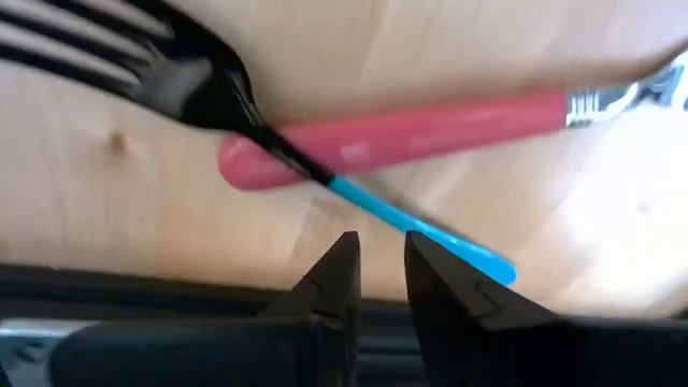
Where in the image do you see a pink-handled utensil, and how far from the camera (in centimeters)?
(419, 132), 9.9 centimeters

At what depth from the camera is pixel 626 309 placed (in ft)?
0.659

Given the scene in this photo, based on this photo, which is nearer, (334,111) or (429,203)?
(334,111)

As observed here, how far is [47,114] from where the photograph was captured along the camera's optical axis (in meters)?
0.089

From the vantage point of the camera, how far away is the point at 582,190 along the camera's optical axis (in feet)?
0.445

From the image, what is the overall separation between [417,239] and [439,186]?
0.107 ft

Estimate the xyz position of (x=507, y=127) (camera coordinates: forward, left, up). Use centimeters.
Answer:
(10.0, -4.8, 1.9)

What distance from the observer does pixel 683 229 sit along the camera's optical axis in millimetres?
161

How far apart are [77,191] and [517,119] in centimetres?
13.1

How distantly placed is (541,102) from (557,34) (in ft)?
0.061

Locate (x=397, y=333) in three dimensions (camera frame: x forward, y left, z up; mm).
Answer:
(160, -25, -65)

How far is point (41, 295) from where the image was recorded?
0.115 meters

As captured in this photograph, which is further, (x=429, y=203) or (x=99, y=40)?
(x=429, y=203)

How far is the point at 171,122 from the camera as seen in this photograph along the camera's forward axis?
95mm

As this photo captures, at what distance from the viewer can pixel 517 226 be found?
14.3 cm

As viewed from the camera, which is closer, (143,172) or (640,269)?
(143,172)

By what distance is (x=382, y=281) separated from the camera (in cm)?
15.1

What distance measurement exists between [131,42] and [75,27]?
11 mm
